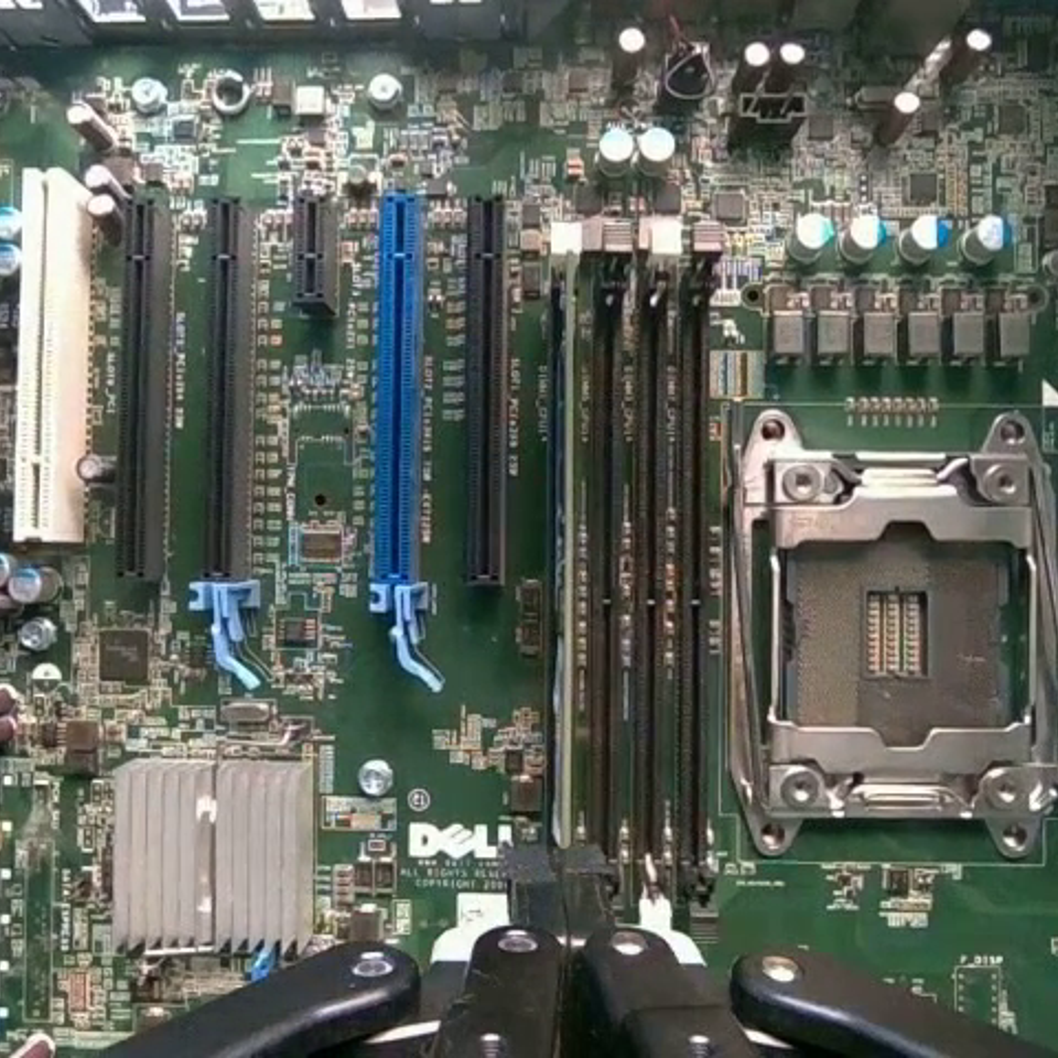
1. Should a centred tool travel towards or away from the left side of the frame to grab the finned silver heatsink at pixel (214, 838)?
towards
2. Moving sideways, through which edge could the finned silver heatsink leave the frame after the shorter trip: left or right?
left
